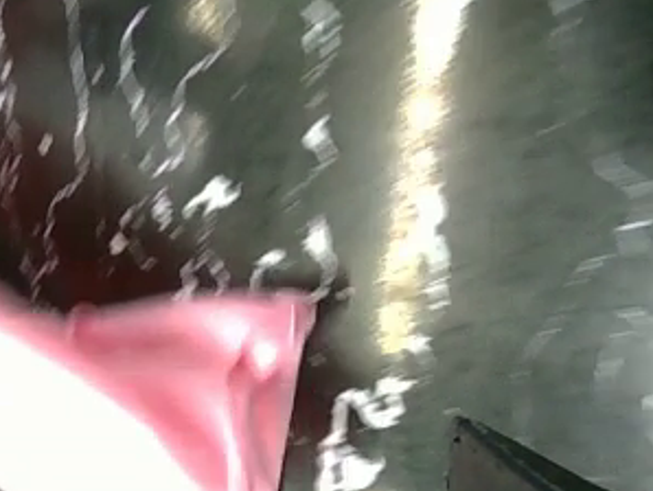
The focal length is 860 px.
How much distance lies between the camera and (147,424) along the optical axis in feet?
1.002

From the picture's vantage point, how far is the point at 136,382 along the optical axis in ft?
1.005

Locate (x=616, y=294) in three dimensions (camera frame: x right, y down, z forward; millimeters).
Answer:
(76, 14, 238)

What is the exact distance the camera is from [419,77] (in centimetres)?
24.6

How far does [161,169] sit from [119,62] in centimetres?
4.0

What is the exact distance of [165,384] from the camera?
30.6 cm

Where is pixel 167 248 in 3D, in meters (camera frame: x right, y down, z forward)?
(-0.059, 0.001, 0.315)

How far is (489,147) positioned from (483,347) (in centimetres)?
6.0

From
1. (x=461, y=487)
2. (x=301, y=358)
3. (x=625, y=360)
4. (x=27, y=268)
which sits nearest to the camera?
(x=461, y=487)

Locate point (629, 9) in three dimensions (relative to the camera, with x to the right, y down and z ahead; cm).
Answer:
(7.0, -5.4, 21.6)

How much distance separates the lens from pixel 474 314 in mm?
261

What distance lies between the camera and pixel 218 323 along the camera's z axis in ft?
0.998

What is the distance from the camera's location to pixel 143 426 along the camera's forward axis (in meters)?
0.306

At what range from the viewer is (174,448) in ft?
1.006

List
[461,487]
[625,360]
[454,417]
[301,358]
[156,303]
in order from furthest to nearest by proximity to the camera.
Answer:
[156,303]
[301,358]
[454,417]
[625,360]
[461,487]

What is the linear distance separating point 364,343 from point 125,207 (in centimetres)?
10.5

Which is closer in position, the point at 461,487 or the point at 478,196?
the point at 461,487

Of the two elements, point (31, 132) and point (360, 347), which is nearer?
point (360, 347)

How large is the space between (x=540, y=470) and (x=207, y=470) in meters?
0.212

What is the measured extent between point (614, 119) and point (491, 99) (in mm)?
31

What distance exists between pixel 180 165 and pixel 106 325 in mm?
72

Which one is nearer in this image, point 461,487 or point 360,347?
point 461,487

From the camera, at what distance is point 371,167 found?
0.861 feet
